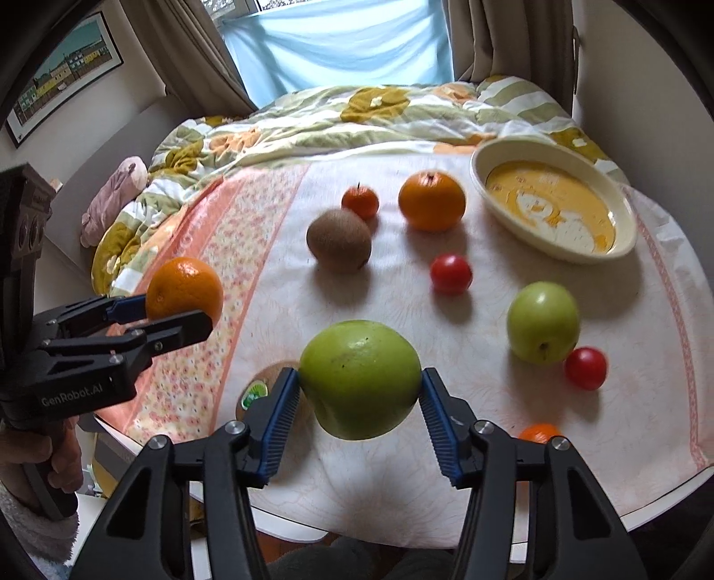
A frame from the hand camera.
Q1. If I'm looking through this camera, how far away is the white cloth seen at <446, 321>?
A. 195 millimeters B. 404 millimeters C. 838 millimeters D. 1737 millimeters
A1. A

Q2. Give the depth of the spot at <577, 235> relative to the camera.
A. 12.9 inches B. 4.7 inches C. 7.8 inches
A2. C

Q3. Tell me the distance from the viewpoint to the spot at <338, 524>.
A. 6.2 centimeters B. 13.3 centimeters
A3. B

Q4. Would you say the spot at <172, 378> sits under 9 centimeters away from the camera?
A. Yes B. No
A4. B

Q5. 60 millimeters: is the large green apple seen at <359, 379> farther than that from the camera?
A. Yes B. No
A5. A

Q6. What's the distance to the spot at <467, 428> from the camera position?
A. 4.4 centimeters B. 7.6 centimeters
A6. B

